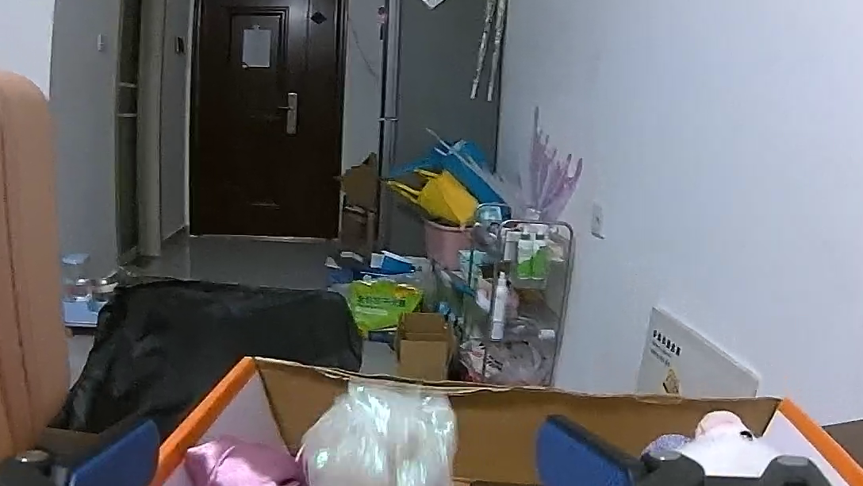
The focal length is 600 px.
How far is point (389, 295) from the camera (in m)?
2.523
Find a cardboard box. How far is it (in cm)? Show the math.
Position in the image: (424, 341)
Edges: (396, 347), (455, 347)
Span in pixels = 455 − 396 = 59 px
Actual span ≈ 20.1 cm
Depth = focal length × actual span ÷ span in pixels = 600 × 20.1 ÷ 59 = 204.4 cm
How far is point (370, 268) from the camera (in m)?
2.791
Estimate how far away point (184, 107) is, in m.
4.302
